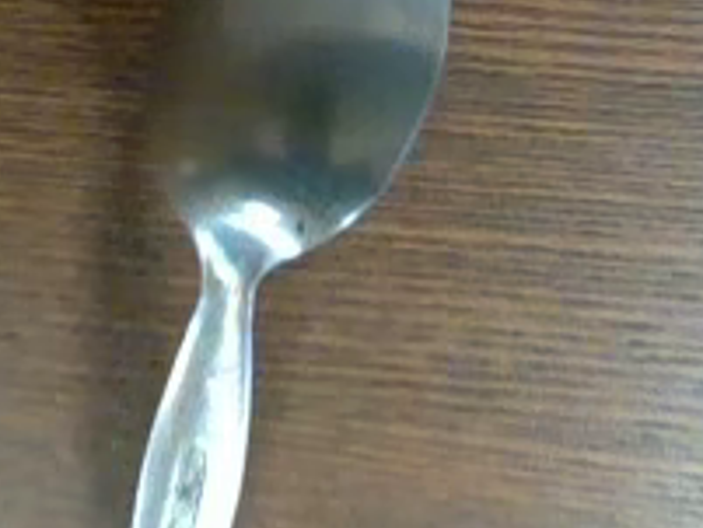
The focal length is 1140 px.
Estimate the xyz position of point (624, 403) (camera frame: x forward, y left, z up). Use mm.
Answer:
(141, -32, -17)

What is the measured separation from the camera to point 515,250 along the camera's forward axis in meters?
0.132

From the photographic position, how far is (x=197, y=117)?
0.112 metres

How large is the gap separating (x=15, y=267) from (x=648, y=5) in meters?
0.076

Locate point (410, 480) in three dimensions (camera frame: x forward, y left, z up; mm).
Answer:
(145, -7, -27)

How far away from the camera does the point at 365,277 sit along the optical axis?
13.2cm

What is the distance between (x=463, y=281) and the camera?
0.436 ft

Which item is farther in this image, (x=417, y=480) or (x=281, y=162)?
(x=417, y=480)

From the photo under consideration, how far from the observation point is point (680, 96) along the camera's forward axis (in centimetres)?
12.5

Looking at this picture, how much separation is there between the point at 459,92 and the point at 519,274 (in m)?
0.023

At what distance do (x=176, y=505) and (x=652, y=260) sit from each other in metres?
0.063

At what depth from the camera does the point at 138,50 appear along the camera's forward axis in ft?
0.394

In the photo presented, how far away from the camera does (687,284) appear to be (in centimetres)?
13.4

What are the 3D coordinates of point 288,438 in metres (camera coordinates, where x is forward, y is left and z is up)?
(0.141, 0.008, -0.021)

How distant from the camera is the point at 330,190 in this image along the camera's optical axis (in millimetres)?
112

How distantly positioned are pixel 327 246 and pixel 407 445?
2.9 cm

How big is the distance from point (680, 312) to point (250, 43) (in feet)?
0.198

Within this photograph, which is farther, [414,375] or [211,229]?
[414,375]

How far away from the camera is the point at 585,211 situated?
0.426 feet

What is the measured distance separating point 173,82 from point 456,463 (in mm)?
60

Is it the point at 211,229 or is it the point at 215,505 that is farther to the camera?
the point at 215,505
